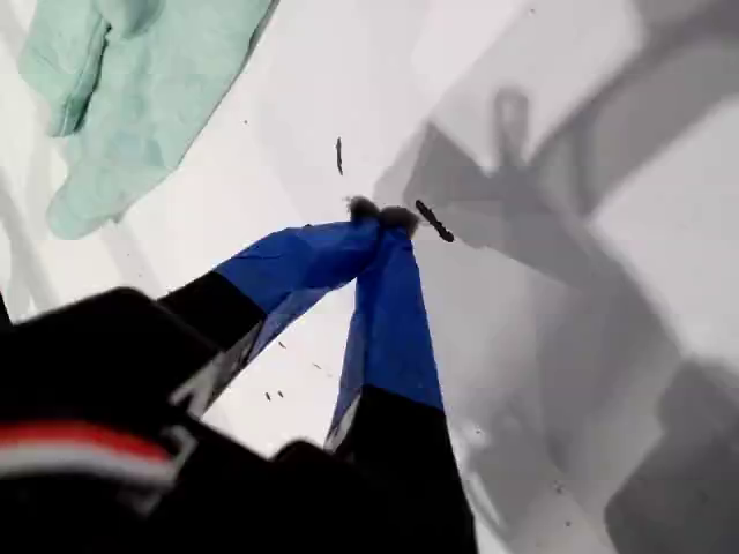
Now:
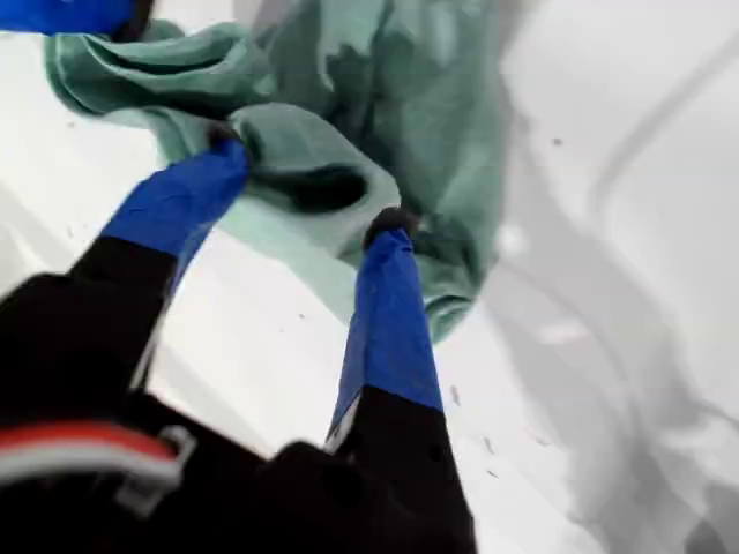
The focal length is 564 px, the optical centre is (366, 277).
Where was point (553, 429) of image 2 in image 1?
[473, 314]
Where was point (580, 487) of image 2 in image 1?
[494, 422]
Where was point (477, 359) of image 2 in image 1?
[381, 167]
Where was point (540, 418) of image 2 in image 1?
[457, 289]
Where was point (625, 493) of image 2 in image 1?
[563, 451]
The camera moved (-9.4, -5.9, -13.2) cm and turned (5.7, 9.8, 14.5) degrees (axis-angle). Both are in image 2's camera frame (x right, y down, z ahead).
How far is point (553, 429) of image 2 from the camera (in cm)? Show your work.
Match in image 1: (473, 314)
Lens distortion: small
Without the rotation = (473, 314) rotated by (-5.7, -9.8, -14.5) degrees = (390, 353)
Parallax in x = 390 − 553 = -163 px
Pixels from centre = 390 − 366 = 24 px
Depth = (focal length × move right − pixels from centre × move ahead) / parallax = (564 × (-9.4) − 24 × (-13.2)) / (-163) = (-5301.6 − (-316.8)) / (-163) = -4984.8 / (-163) = 30.6 cm
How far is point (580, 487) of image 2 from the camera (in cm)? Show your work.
Match in image 1: (494, 422)
Lens distortion: small
Without the rotation = (494, 422) rotated by (-5.7, -9.8, -14.5) degrees = (437, 453)
Parallax in x = 437 − 580 = -143 px
Pixels from centre = 437 − 366 = 71 px
Depth = (focal length × move right − pixels from centre × move ahead) / parallax = (564 × (-9.4) − 71 × (-13.2)) / (-143) = (-5301.6 − (-937.2)) / (-143) = -4364.4 / (-143) = 30.5 cm
